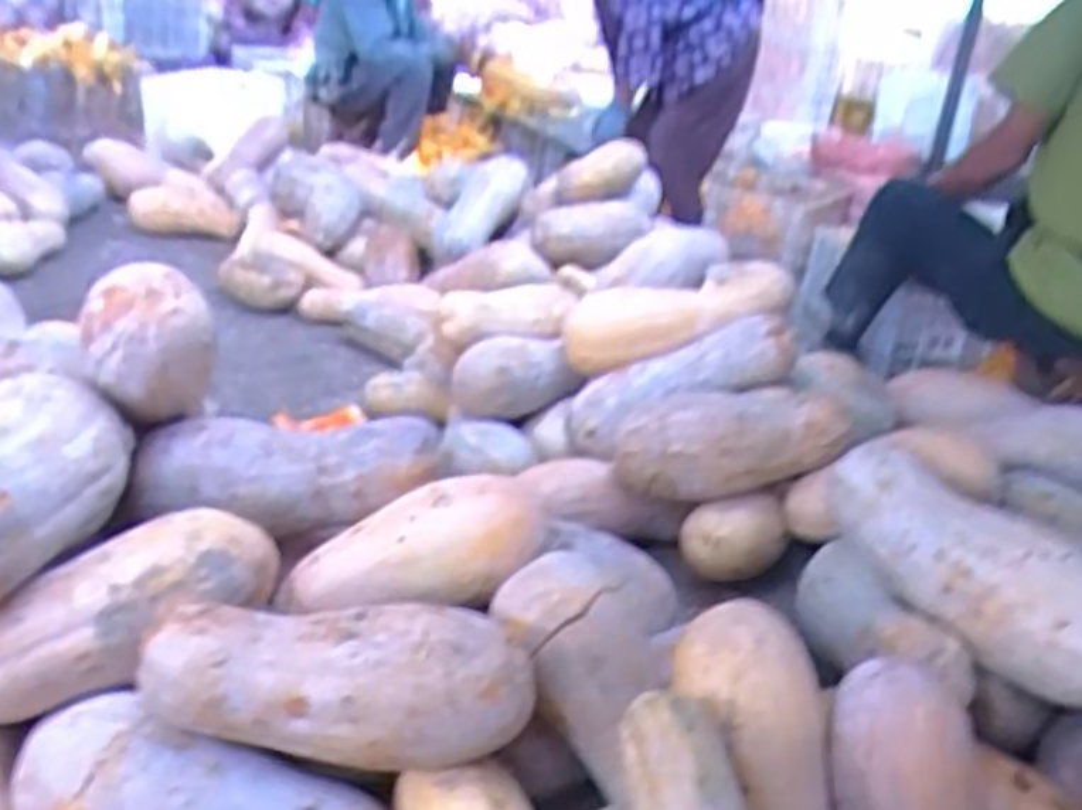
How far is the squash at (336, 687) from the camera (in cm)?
95.5
